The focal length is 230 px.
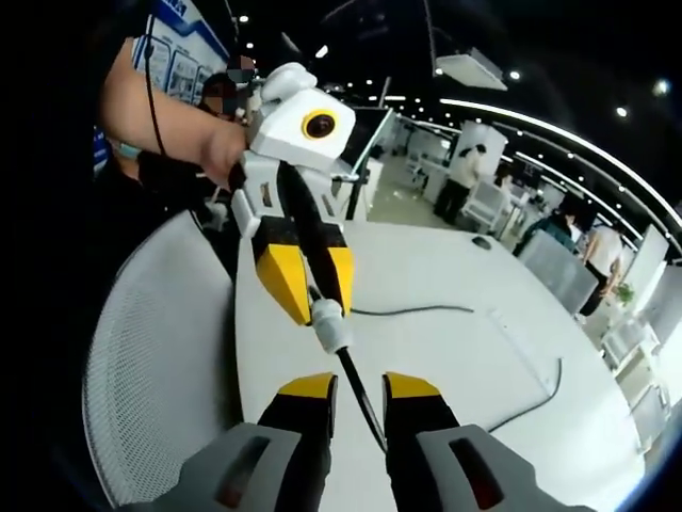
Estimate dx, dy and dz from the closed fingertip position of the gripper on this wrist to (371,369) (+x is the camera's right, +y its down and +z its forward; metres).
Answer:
(0.027, 0.099, 0.196)

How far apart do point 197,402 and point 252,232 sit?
0.238 metres

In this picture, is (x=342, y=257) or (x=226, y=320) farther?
(x=226, y=320)

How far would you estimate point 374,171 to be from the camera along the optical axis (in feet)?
6.375

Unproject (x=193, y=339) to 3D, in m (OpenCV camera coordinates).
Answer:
(-0.221, 0.104, 0.246)

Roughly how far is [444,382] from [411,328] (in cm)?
12.7

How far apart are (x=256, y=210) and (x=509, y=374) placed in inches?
20.78

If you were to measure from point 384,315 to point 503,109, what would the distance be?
16.540 feet

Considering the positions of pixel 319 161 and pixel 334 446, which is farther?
pixel 334 446

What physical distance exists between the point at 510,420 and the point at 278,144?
1.728 feet

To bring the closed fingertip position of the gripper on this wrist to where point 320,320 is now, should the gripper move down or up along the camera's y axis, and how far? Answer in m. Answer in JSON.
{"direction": "up", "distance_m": 0.031}

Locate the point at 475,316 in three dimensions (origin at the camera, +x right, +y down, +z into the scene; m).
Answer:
(0.307, 0.126, 0.487)

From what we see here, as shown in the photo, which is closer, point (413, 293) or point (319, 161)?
point (319, 161)

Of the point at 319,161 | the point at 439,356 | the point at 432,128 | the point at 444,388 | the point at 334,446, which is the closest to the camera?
the point at 319,161

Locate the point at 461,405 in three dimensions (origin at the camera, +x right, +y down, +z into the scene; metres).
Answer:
(0.183, 0.232, 0.288)

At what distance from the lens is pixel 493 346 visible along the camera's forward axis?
41.5 cm

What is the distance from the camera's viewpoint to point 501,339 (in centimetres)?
43.7

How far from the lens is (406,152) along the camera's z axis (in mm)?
4865

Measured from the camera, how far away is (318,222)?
0.160 meters

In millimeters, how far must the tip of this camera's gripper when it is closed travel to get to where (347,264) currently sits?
70

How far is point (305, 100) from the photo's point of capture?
12.9 cm

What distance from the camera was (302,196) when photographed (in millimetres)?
169

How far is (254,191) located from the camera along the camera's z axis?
13.7cm

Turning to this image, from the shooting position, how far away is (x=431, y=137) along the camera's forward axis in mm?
4570

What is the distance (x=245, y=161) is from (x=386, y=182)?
4.411m

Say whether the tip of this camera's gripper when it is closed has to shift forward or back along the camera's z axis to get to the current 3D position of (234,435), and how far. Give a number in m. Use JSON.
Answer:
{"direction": "back", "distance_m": 0.081}

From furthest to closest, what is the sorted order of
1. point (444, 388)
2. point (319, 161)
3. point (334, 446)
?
point (444, 388) → point (334, 446) → point (319, 161)
